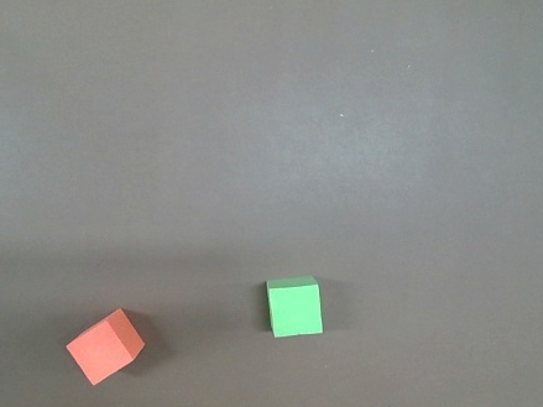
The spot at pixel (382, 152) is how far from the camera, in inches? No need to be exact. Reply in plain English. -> The spot at pixel (382, 152) has a depth from the camera of 24 inches.
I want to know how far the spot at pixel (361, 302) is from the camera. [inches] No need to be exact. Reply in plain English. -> The distance from the camera to the spot at pixel (361, 302) is 24 inches.
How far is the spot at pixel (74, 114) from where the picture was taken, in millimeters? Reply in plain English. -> From the viewpoint of this photo, the spot at pixel (74, 114) is 605 millimeters away.
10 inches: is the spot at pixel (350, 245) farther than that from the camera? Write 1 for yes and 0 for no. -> 1
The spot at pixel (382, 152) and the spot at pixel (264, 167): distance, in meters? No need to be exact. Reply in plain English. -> Between the spot at pixel (382, 152) and the spot at pixel (264, 167), the distance is 0.15 meters.
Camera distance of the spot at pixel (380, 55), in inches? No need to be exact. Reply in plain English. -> Relative to the camera, the spot at pixel (380, 55) sits at a depth of 24 inches.
